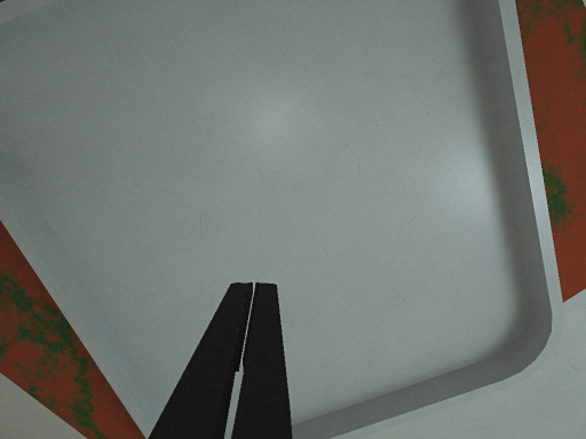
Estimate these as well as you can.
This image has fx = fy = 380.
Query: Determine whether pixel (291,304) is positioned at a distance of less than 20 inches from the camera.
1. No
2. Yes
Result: 2.
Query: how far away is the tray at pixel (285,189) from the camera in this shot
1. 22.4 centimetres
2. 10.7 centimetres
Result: 1.
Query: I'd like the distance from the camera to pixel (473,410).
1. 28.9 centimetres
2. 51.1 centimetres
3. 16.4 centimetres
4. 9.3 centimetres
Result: 1.
